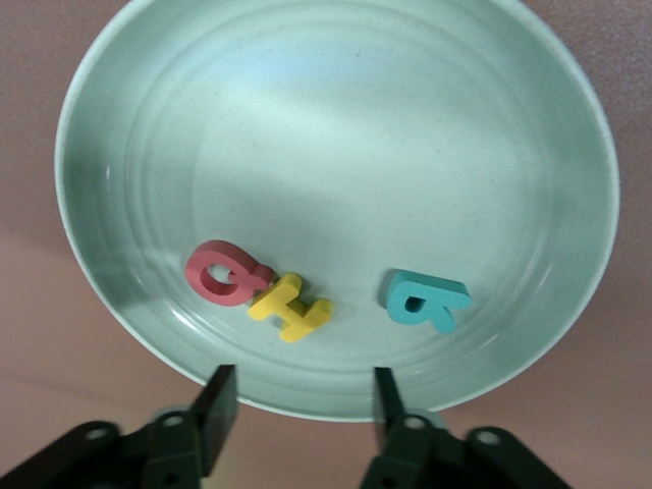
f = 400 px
distance from camera to the red letter at x=219, y=273?

Approx. 18.4 centimetres

The teal letter at x=426, y=299: less than 40 centimetres from camera? Return a boolean.

True

What depth would a depth sensor at the camera report for the pale green plate at x=336, y=112?

Approx. 13.9 centimetres

Depth estimate for the spot at pixel x=3, y=345, please.

Approx. 23.9 centimetres

Give me the direct distance from the teal letter at x=426, y=299 to the red letter at x=219, y=273.

Approx. 9.5 centimetres

